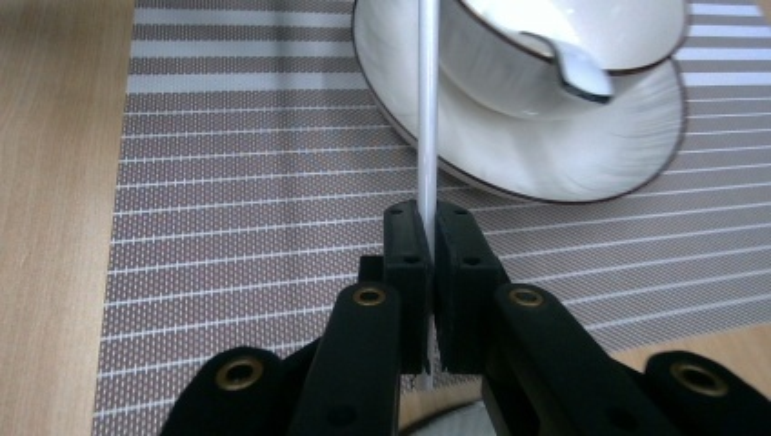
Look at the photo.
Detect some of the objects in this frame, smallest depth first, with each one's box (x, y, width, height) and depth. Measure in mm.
white bowl: [440, 0, 247, 120], 145 mm
gray striped placemat: [93, 0, 678, 434], 185 mm
white plate: [353, 0, 331, 202], 210 mm

